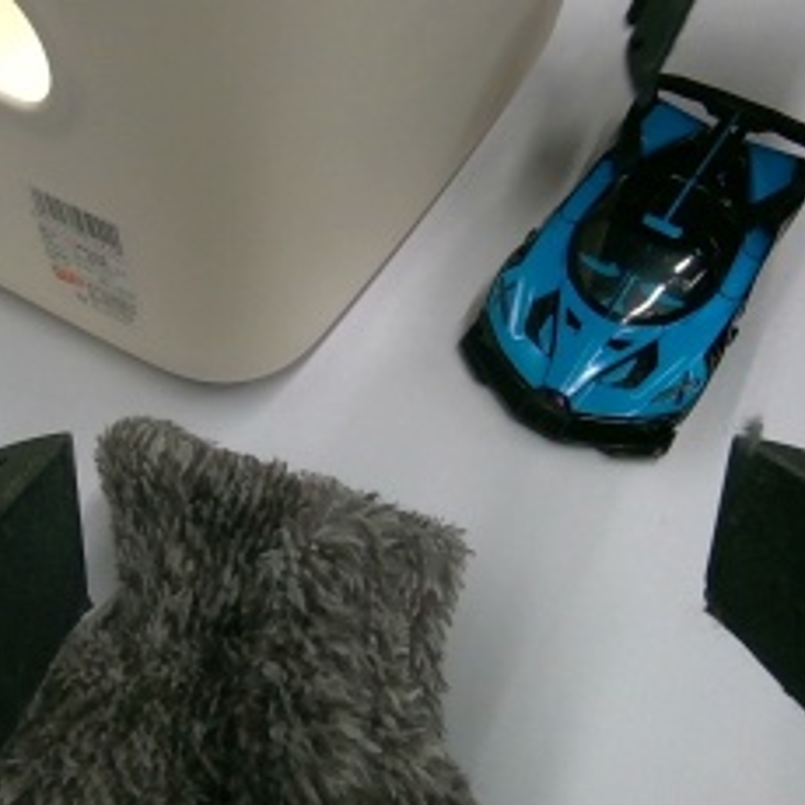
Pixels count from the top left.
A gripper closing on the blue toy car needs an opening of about 62 millimeters.
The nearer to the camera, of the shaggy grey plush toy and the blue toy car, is the shaggy grey plush toy.
